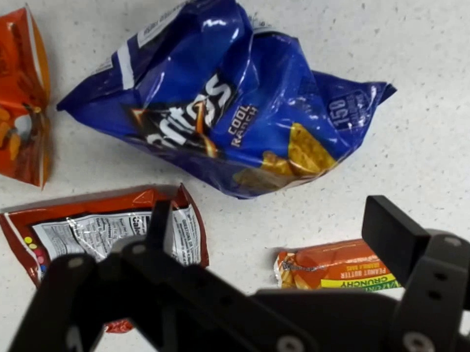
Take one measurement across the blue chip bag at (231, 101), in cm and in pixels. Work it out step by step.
Actual size ≈ 12.8 cm
Edge pixels: (123, 43), (341, 161)
Size in pixels = √((341 − 123)² + (161 − 43)²) = 248 px
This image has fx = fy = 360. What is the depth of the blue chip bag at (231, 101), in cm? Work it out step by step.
Distance = focal length × actual size / size in pixels = 360 × 12.8 / 248 = 18.6 cm
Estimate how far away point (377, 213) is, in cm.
14.6
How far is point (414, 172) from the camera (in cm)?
25.9
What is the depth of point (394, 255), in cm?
13.4
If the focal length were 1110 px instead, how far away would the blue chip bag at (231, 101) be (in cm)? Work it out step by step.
Distance = focal length × actual size / size in pixels = 1110 × 12.8 / 248 = 57.3 cm
